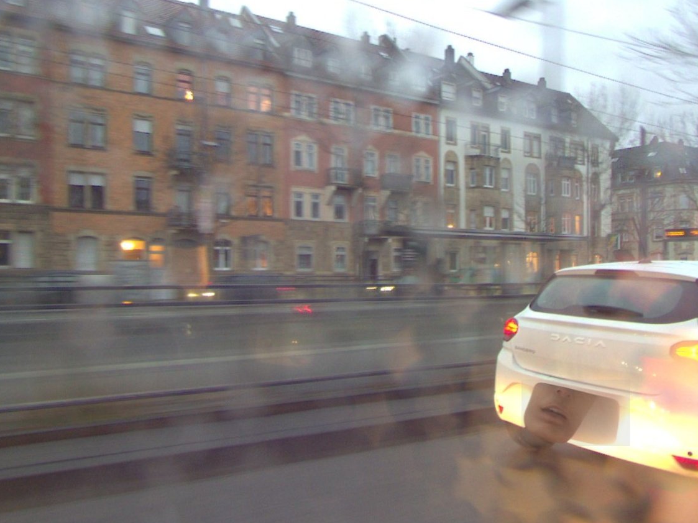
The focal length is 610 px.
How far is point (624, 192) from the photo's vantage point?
8241cm

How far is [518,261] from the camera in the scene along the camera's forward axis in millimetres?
26329

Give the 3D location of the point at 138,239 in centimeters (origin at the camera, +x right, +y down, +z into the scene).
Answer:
(-1474, -147, 4161)

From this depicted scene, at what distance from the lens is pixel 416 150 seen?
50538 mm

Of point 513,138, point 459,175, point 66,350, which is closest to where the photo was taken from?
point 66,350

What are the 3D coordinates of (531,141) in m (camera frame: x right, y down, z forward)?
(17.17, -10.98, 59.86)

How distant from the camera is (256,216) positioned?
136ft

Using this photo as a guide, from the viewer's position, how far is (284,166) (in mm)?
42818

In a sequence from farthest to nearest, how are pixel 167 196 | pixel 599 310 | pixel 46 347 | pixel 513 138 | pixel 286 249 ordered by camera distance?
pixel 513 138, pixel 286 249, pixel 167 196, pixel 46 347, pixel 599 310

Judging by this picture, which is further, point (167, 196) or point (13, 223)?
point (167, 196)

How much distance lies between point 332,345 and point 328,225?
39672 millimetres

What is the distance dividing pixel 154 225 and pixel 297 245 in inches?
421

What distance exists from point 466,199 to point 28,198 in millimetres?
34737

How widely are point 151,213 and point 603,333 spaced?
119ft

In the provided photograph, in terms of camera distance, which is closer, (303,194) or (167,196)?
(167,196)

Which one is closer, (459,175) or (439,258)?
(439,258)

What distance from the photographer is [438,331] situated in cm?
646

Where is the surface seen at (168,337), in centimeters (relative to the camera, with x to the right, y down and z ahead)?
(-144, 58, 477)

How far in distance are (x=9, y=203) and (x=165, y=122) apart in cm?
1043

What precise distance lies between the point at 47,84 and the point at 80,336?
2071mm

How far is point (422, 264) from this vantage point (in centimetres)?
2145

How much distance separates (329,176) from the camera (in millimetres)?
45104

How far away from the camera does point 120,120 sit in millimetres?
35846
